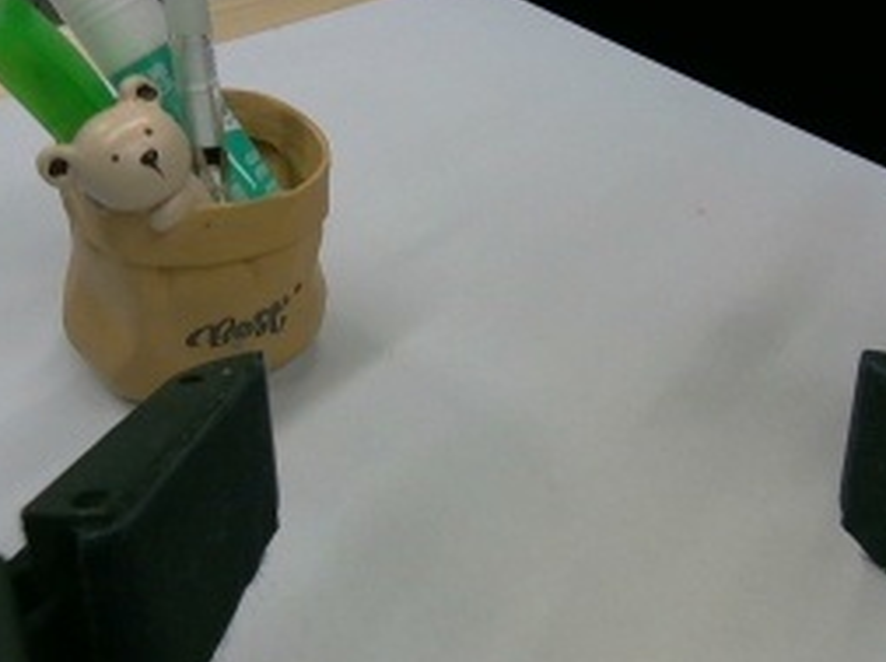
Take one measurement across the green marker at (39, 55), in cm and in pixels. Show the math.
Actual size ≈ 1.9 cm
Edges: (6, 90), (60, 35)
Size in pixels = √((60 − 6)² + (90 − 35)²) = 77 px
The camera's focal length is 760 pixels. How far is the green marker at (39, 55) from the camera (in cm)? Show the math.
Distance from the camera = focal length × actual size / size in pixels = 760 × 1.9 / 77 = 18.8 cm
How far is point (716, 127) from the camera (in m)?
0.50
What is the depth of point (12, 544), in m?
0.21
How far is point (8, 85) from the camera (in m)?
0.19
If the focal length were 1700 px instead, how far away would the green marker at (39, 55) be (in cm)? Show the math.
Distance from the camera = focal length × actual size / size in pixels = 1700 × 1.9 / 77 = 41.9 cm
